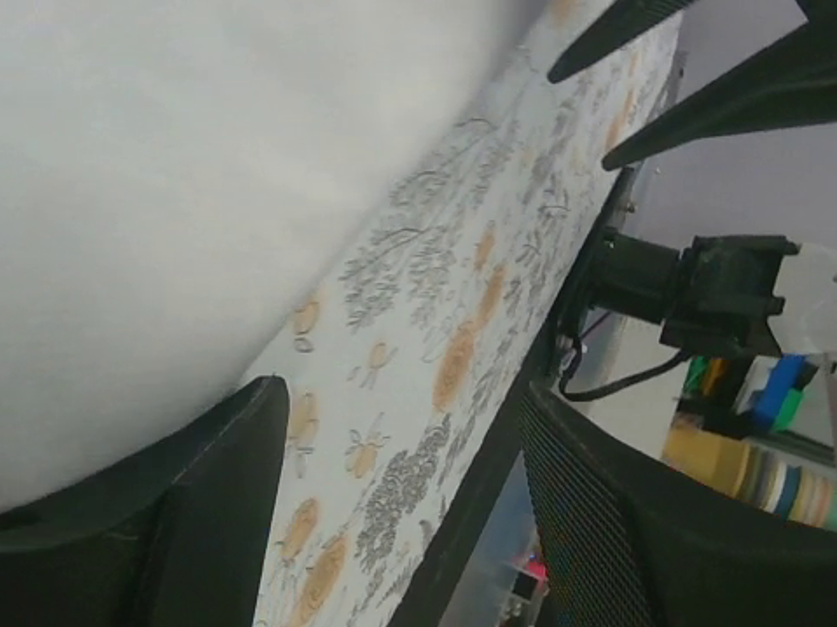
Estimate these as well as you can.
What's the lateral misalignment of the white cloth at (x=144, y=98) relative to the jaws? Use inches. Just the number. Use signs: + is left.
+1.5

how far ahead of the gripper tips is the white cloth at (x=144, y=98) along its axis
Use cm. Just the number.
0.9

